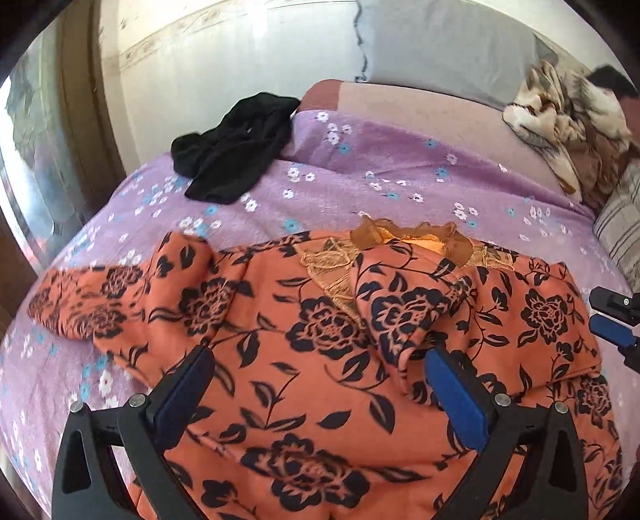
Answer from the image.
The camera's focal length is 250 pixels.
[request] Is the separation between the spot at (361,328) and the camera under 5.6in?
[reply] no
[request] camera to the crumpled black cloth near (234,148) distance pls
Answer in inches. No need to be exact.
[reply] 17in
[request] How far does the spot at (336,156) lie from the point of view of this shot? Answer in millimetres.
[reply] 474mm
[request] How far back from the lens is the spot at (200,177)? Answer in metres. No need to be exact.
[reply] 0.41m
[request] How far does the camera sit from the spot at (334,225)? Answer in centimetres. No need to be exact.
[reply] 34cm
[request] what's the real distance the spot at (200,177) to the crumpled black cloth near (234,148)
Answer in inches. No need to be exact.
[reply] 3in
